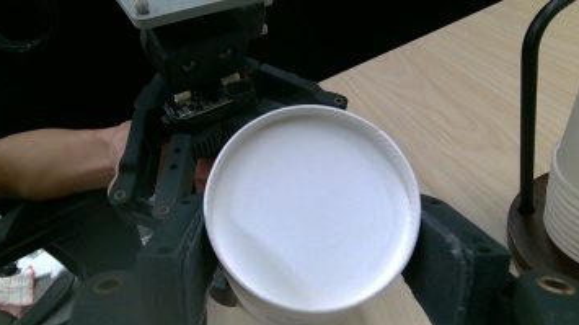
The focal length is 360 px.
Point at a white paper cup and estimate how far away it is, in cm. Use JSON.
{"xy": [312, 195], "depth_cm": 8.6}
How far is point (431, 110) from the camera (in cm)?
33.6
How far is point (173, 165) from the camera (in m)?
0.169
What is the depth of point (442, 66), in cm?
38.1
